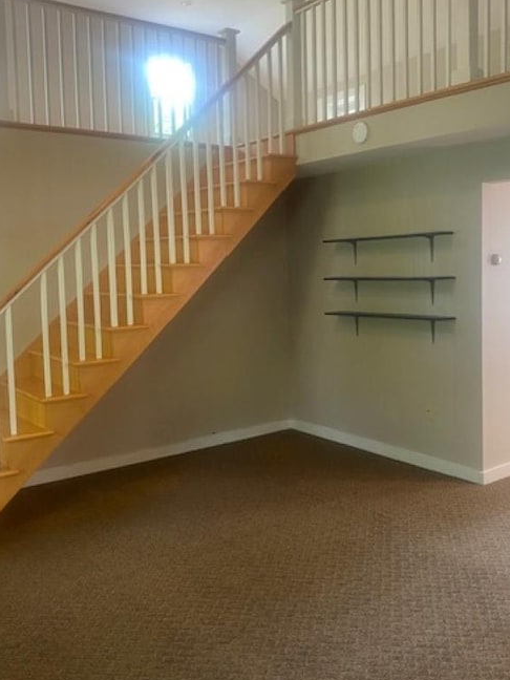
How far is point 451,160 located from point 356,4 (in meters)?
1.19

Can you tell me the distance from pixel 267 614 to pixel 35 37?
5860 mm

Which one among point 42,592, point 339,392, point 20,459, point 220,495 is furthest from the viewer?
point 339,392

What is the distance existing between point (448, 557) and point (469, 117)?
240cm

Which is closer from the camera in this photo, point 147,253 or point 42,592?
point 42,592

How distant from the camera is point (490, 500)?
4066mm

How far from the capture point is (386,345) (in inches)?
196

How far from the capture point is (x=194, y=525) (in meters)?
3.85

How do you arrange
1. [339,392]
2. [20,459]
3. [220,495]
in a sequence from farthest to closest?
[339,392] > [220,495] > [20,459]

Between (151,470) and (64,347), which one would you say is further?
(151,470)

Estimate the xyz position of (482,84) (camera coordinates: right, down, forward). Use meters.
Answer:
(1.25, -1.41, 3.48)

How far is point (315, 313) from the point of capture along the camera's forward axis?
5618 mm

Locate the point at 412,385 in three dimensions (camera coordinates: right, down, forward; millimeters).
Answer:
(1179, 340, 4794)

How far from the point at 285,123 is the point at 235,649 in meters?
3.75

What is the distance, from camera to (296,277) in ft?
18.9

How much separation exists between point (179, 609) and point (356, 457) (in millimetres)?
2444

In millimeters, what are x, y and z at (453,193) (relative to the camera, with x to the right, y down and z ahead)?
(1365, -1004, 4360)

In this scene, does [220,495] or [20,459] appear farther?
[220,495]

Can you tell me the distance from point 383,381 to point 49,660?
317cm

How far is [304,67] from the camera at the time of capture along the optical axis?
4.80 meters

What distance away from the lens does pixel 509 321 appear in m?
4.42

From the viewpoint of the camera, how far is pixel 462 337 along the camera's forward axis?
440 centimetres

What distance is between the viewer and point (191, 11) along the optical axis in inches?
253
